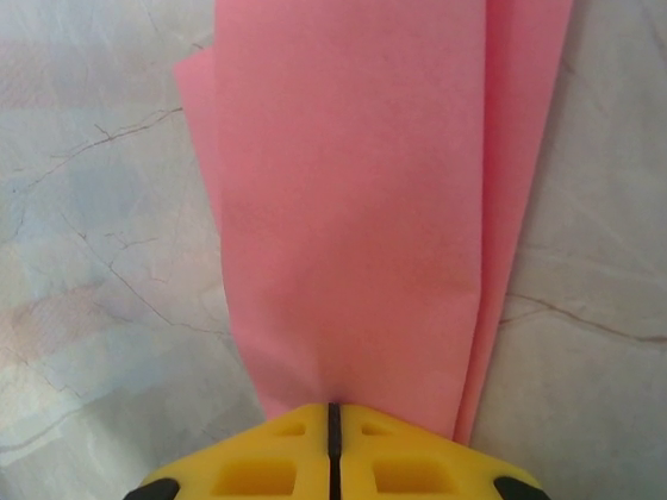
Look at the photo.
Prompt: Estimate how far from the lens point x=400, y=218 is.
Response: Close to 2.8 in.

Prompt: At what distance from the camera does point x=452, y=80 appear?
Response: Approximately 2.4 in.

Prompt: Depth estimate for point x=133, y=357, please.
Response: Point x=133, y=357 sits about 5.7 in away.

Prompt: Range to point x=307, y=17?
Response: Approximately 2.9 in.

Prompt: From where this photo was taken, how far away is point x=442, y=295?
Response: Point x=442, y=295 sits about 2.8 in away.

